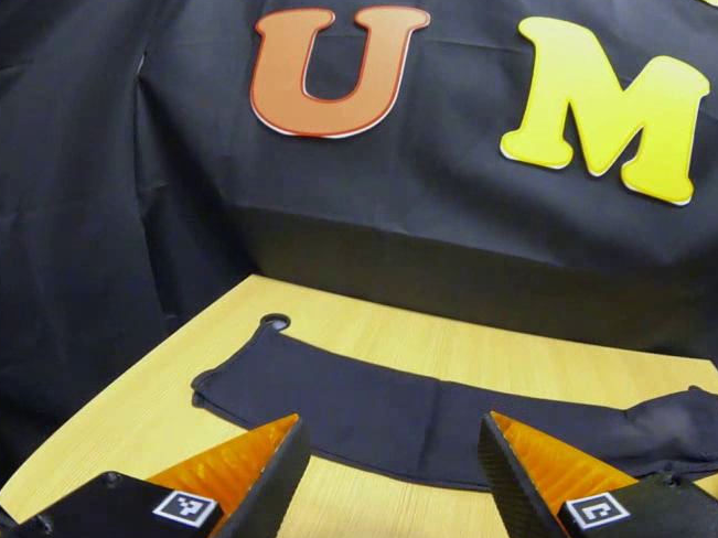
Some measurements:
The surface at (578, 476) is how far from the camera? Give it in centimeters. It's roughly 7.5 centimeters from the lens.
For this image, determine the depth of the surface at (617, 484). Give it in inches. I'd estimate 2.5 inches.
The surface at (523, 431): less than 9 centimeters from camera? no
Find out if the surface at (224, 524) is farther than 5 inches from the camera no
